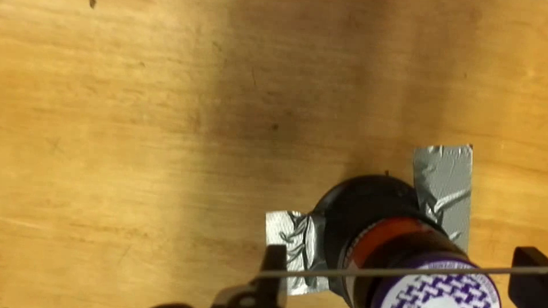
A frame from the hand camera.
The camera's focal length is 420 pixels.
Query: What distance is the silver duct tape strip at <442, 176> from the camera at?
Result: 0.337 metres
